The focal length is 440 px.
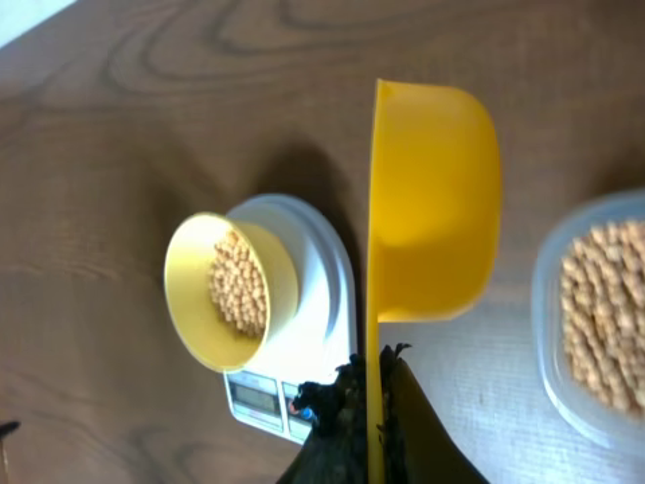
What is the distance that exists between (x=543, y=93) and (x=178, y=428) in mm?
523

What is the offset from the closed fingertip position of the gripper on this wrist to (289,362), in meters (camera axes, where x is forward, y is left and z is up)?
(0.279, 0.035, -0.067)

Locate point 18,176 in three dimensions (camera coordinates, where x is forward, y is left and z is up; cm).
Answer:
(72.5, 47.6, 10.3)

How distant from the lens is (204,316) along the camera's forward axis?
0.380m

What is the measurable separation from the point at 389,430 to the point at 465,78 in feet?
0.884

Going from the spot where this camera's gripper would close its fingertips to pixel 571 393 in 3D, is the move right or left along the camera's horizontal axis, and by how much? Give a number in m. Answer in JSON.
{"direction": "right", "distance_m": 0.114}

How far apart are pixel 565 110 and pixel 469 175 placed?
0.670 ft

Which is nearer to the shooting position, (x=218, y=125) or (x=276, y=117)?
(x=276, y=117)

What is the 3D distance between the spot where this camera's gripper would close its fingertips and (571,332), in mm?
164

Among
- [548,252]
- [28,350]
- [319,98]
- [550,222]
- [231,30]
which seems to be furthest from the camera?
[28,350]

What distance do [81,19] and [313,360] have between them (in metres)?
0.510

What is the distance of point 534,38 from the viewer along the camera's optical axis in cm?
25.4

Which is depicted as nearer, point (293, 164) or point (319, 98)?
point (319, 98)

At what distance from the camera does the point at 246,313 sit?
0.364 meters

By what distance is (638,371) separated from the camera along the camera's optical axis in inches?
7.64

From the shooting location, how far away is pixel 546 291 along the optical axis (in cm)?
20.3

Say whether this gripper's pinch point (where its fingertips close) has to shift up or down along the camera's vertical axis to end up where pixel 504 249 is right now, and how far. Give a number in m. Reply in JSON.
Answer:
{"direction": "up", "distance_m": 0.029}

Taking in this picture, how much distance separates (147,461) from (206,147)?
42.5 centimetres

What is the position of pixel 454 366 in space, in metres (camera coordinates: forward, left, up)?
(0.311, -0.097, -0.091)

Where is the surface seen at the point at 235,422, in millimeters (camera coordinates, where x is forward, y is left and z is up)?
(470, 90, -191)

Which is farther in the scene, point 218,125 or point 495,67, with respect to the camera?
point 218,125

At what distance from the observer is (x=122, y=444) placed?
0.626 meters

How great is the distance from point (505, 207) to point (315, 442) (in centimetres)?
24.8

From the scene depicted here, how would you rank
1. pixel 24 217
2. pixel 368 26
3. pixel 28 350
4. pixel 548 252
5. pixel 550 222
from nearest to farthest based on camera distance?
pixel 548 252
pixel 550 222
pixel 368 26
pixel 24 217
pixel 28 350

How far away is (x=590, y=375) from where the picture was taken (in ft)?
0.668

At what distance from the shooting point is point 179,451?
21.35 inches

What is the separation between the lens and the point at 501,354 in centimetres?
28.8
